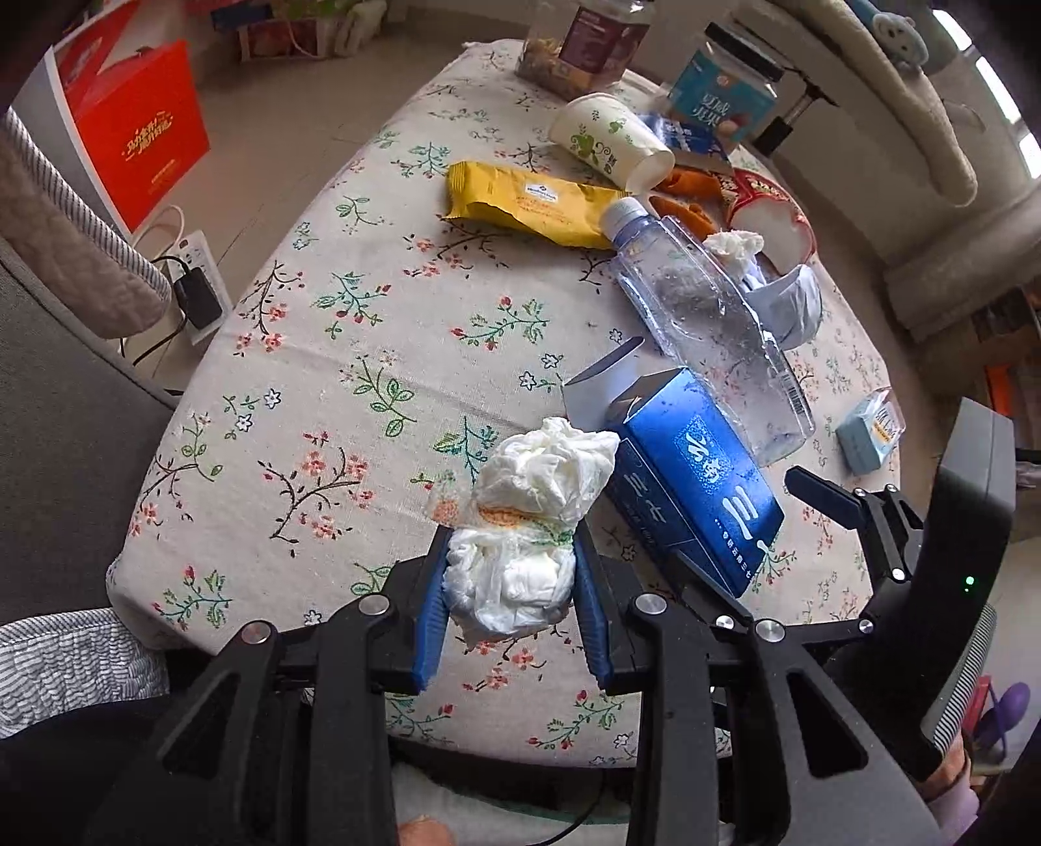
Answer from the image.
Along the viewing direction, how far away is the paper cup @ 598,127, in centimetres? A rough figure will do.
Maybe 23 cm.
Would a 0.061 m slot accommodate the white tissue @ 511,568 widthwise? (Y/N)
Y.
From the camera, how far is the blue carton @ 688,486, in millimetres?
167 mm from the camera.
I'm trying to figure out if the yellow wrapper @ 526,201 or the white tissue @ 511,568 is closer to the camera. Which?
I'd say the white tissue.
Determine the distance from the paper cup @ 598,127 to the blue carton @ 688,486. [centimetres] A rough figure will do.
About 26 cm apart.
